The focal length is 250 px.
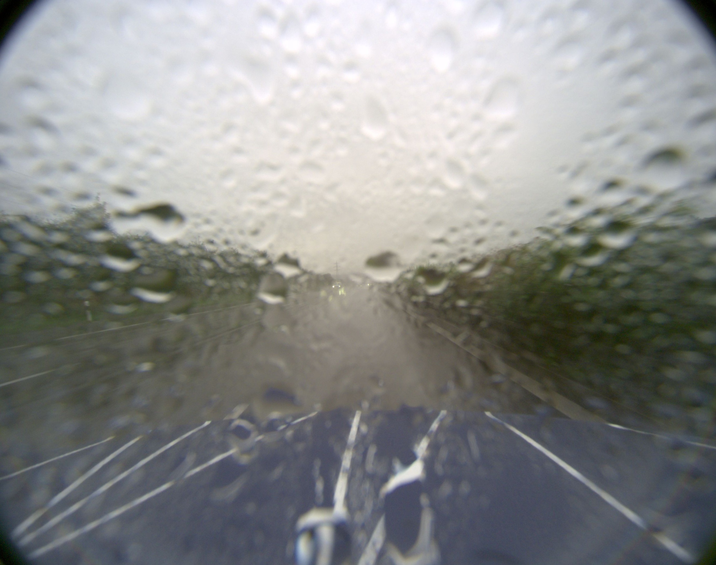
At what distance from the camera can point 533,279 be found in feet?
15.8

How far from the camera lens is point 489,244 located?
16.1 ft

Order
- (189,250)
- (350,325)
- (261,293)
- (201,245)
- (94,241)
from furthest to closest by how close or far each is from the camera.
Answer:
(261,293), (201,245), (189,250), (94,241), (350,325)

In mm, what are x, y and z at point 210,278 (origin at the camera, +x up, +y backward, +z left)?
(884, -31864, 18887)

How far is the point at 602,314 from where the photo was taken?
2.79m

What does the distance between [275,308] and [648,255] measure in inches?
667

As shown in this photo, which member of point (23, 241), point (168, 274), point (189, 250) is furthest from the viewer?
point (189, 250)

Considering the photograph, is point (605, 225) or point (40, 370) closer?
point (605, 225)

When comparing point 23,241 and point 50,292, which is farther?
point 23,241

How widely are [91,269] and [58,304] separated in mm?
5472

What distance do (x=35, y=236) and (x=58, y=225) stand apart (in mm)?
2997

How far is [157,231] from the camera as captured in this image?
26.3 m

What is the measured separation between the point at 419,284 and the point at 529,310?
8.50 m

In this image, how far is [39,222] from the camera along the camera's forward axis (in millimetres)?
16455

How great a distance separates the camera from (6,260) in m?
14.5

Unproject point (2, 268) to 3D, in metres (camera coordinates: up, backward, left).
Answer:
(0.94, -14.51, 20.60)

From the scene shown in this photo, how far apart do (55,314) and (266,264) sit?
136ft

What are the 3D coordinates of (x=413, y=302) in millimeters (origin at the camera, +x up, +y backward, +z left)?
(-1050, -15709, -3346)

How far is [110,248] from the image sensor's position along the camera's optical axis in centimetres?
2118

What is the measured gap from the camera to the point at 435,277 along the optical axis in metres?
11.8

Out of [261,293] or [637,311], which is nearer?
[637,311]

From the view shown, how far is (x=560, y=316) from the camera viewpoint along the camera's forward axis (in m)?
4.15

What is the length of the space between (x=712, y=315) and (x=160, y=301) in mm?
27320
